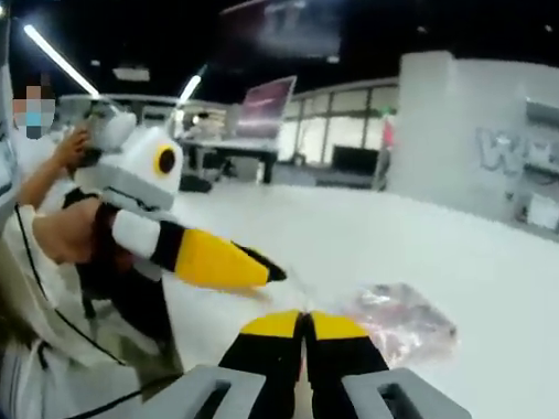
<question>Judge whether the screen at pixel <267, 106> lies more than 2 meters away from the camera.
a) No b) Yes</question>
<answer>a</answer>
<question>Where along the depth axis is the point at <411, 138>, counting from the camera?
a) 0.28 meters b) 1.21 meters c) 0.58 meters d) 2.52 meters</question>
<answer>d</answer>
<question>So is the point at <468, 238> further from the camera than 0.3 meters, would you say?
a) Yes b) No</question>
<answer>a</answer>
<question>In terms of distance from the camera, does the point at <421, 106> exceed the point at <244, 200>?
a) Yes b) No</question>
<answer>a</answer>
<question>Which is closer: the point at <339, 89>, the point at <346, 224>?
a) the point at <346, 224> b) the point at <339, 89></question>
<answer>a</answer>
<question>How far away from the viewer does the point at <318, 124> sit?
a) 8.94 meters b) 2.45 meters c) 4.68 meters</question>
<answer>c</answer>
